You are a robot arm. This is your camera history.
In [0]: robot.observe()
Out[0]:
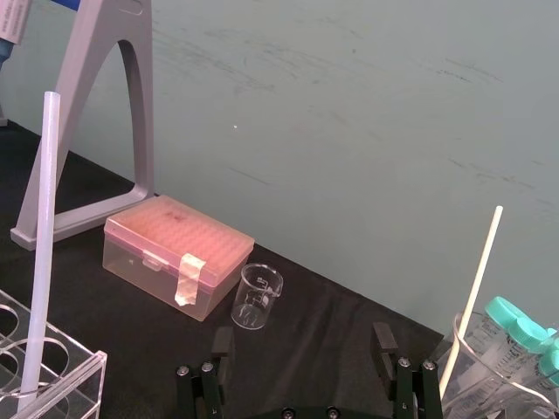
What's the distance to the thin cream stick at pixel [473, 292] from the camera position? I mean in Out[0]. 27.3 cm
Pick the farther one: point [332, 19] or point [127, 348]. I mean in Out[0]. Point [332, 19]
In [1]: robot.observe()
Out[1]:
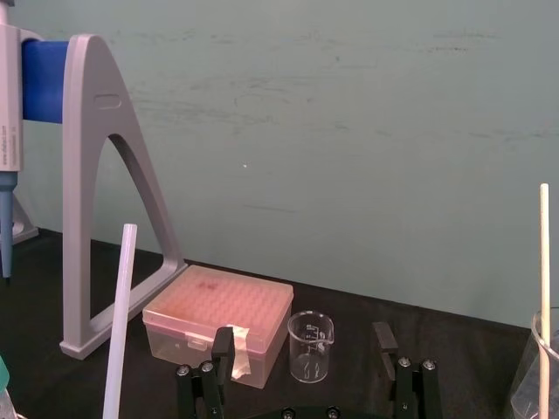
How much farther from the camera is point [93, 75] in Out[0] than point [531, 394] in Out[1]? 4.5 cm
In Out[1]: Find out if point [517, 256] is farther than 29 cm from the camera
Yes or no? Yes
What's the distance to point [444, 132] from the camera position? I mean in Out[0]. 58.5 cm
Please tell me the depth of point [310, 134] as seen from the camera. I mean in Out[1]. 63.7 cm
